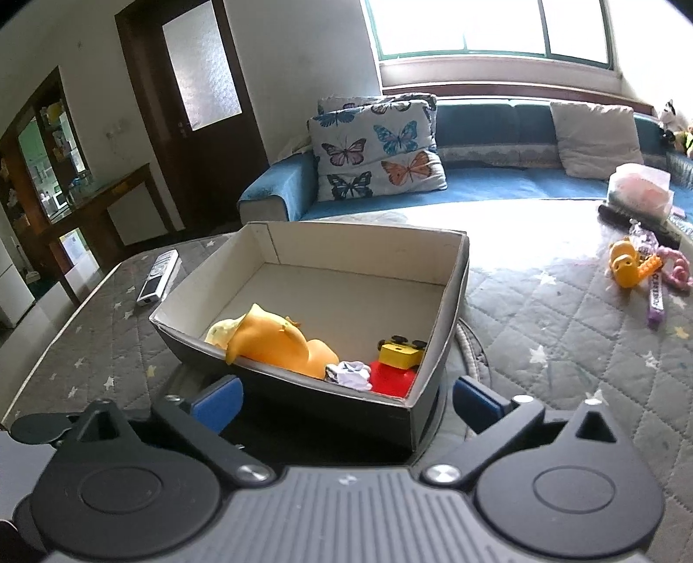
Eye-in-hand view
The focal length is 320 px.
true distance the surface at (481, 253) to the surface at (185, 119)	2.5 m.
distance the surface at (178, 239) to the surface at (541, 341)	2.7 m.
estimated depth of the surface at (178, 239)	2.4 m.
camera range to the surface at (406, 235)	0.3 m.
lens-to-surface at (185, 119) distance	2.1 m.
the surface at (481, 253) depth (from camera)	0.4 m.
